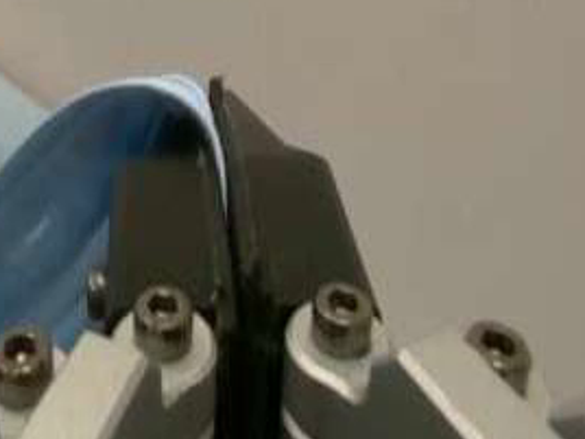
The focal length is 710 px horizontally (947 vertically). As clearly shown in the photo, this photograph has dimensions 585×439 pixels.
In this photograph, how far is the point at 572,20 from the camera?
0.608 meters

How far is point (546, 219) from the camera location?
2.100ft

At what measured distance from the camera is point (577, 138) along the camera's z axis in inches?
24.54

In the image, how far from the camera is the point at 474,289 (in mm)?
666

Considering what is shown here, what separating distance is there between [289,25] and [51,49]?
0.893 ft

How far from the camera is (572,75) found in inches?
24.25

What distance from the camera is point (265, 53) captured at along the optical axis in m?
0.680

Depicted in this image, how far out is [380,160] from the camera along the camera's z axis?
0.669 metres

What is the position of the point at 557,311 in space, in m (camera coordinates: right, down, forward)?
(0.213, 0.055, 0.651)

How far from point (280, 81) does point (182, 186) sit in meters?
0.566

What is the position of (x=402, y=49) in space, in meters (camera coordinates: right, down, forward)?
(0.093, -0.112, 0.646)

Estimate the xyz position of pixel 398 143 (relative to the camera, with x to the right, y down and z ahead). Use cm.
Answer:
(9.0, -5.2, 66.2)

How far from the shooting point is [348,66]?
0.662 metres

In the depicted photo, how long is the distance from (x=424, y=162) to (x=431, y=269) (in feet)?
0.238

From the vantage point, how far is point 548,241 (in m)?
0.644
